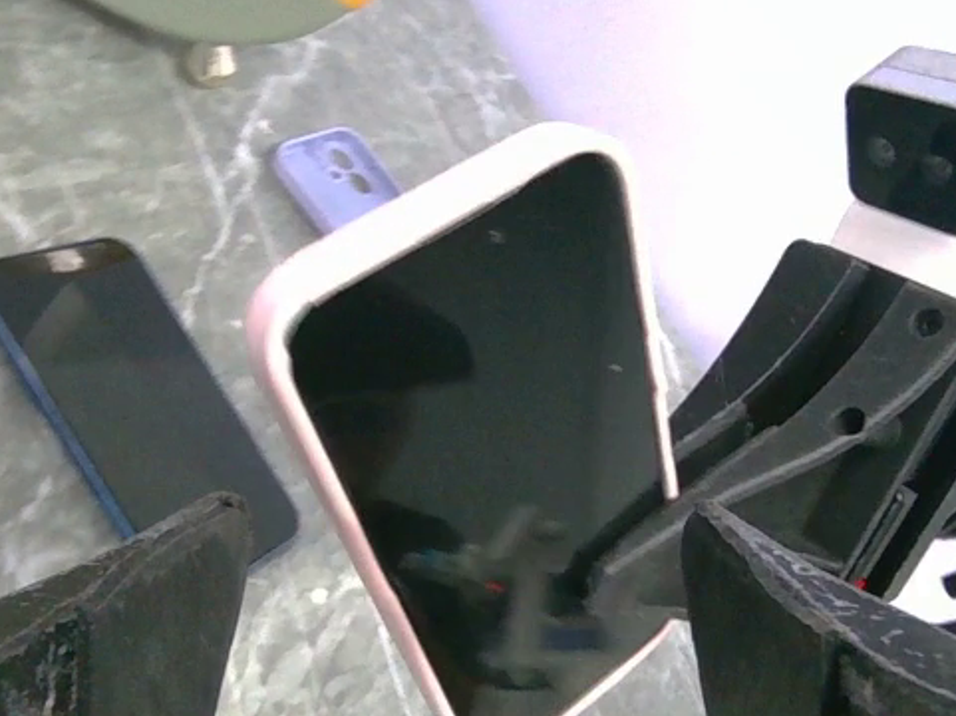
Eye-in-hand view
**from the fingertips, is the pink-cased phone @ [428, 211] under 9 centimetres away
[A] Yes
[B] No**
A

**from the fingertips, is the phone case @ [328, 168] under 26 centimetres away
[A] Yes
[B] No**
B

